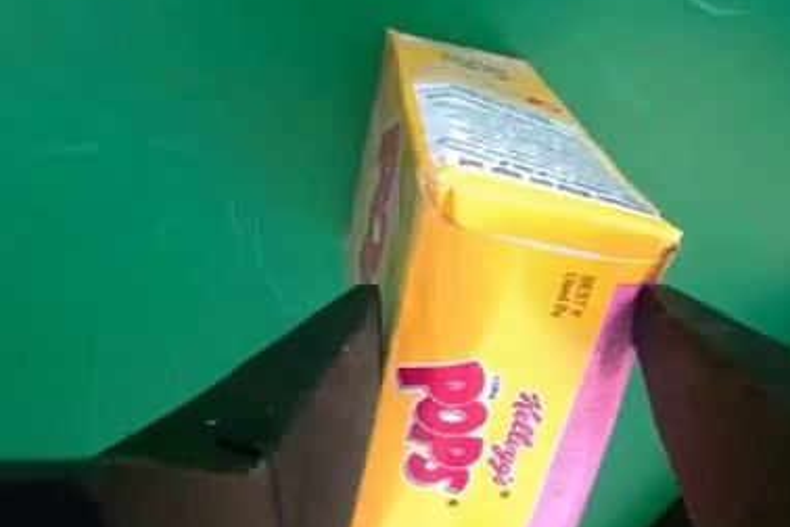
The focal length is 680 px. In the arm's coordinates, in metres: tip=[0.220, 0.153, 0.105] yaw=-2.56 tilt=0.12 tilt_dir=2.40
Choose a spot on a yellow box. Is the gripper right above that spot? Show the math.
Yellow box: pixel (498, 325)
Going straight down, the gripper lands at: (523, 320)
Error right in the picture ≈ -0.005 m
Error up in the picture ≈ 0.008 m
Picture right, in the arm's axes = (cos(yaw), sin(yaw)) = (cos(-2.56), sin(-2.56)) = (-0.836, -0.549)
Picture up, in the arm's axes = (-sin(yaw), cos(yaw)) = (0.549, -0.836)
Move = error right × picture right + error up × picture up = -0.005 × (-0.836, -0.549) + 0.008 × (0.549, -0.836) = (0.009, -0.004) m
Target = tip + move = (0.220, 0.153) + (0.009, -0.004) = (0.229, 0.149) m
Length of the move = √(0.009² + (-0.004)²) = 0.010 m
Lined up (within 0.02 m)? 0.010 < 0.02, so yes
